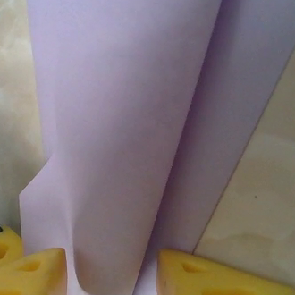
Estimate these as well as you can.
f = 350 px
Query: distance from fingertips to the paper plane at (140, 94), in cm? Roughly is fine. Format: JSON
Result: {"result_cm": 5}
